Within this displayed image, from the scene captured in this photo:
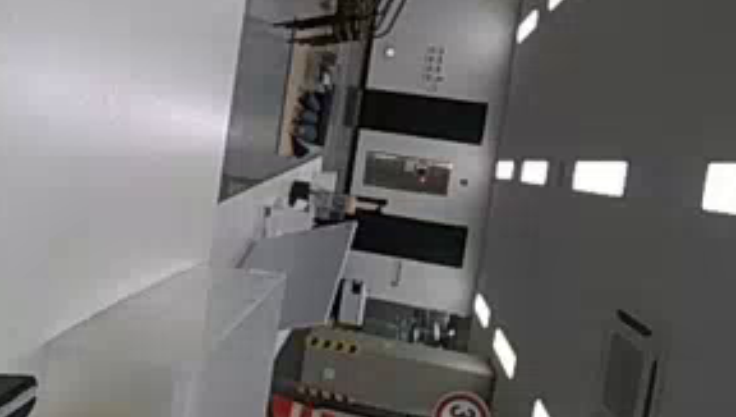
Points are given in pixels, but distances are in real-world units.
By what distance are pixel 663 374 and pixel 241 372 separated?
3.64 m

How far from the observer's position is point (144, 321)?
359 mm

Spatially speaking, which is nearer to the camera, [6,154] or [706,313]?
[6,154]

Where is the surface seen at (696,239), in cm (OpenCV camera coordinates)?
(188.8, 17.0, 344.1)

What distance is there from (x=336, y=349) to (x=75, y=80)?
7.81 meters

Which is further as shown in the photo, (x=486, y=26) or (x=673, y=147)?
(x=486, y=26)

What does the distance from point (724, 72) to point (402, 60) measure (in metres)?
5.58

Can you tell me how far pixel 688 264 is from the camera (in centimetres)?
348.0

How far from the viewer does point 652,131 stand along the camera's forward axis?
417.1 cm

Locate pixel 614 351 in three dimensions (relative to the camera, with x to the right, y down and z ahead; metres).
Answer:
(1.728, 1.008, 4.196)

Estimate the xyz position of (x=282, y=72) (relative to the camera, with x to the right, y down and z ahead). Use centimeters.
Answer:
(-66.8, -105.4, 419.5)

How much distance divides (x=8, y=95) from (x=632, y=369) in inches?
168.63

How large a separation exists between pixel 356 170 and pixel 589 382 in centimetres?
502.2

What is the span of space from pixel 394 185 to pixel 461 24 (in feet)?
8.72

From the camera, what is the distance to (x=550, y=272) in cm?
595.2

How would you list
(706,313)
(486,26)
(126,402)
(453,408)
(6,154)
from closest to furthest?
(6,154) < (126,402) < (706,313) < (453,408) < (486,26)

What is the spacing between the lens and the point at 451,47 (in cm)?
848.9

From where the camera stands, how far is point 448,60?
335.60 inches

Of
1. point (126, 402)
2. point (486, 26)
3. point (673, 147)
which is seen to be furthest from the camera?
point (486, 26)

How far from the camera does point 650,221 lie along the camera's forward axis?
13.202 feet

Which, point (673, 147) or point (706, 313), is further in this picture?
point (673, 147)

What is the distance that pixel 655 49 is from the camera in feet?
14.23

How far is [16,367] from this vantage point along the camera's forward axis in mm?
283
